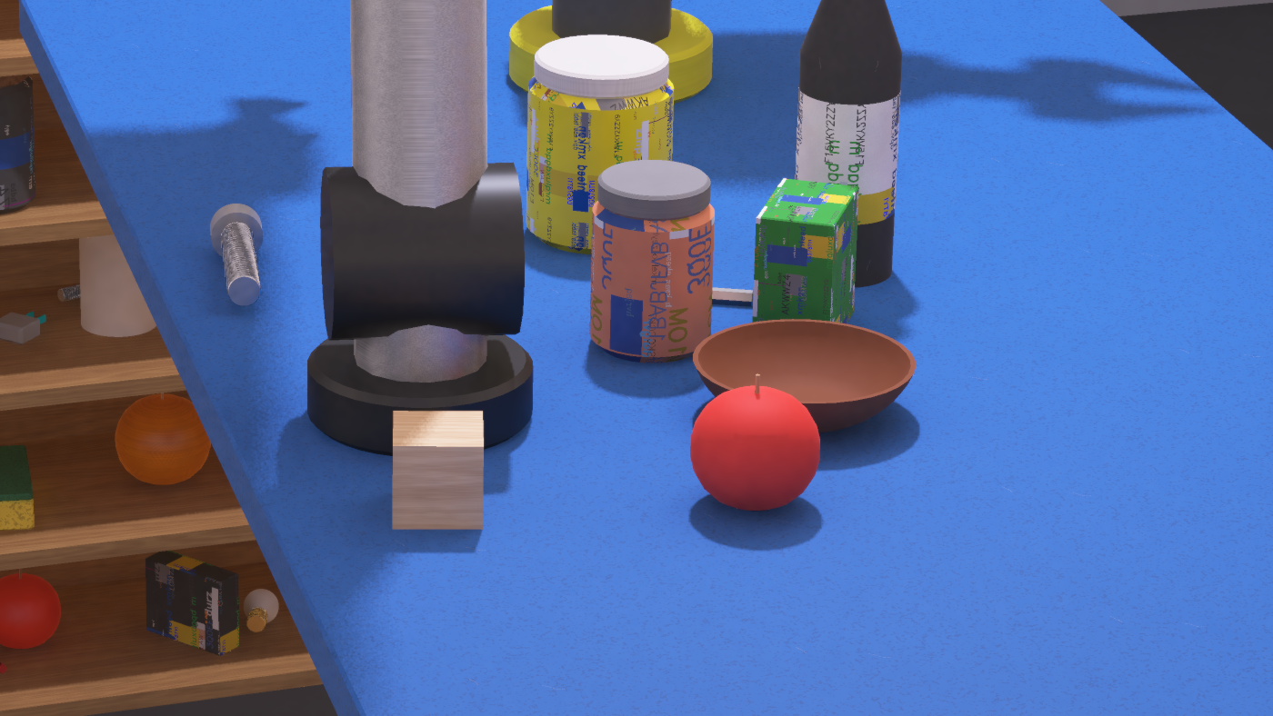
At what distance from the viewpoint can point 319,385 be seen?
2543mm

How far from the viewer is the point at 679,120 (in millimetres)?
3053

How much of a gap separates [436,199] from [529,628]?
0.930 feet

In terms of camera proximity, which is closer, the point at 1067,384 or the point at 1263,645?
the point at 1263,645

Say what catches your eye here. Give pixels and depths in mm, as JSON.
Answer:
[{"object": "jar", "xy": [590, 127], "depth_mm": 2785}]

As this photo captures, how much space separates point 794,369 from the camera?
263.5cm

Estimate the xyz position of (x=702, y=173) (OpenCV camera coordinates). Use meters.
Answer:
(0.037, -0.105, 2.661)

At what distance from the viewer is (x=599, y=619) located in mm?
2347

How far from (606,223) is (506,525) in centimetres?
25.4

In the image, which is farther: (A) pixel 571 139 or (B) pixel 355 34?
(A) pixel 571 139

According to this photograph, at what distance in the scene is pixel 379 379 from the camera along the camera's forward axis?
8.334 feet

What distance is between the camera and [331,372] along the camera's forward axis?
254.8cm

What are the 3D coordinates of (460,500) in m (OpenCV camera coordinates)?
(-0.092, 0.074, 2.438)

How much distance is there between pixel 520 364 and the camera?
2.564 meters

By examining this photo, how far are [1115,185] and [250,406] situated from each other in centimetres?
64.7

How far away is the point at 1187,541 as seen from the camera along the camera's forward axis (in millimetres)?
2451

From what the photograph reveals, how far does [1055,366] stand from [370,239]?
425 mm

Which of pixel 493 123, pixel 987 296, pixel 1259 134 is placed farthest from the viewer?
pixel 1259 134
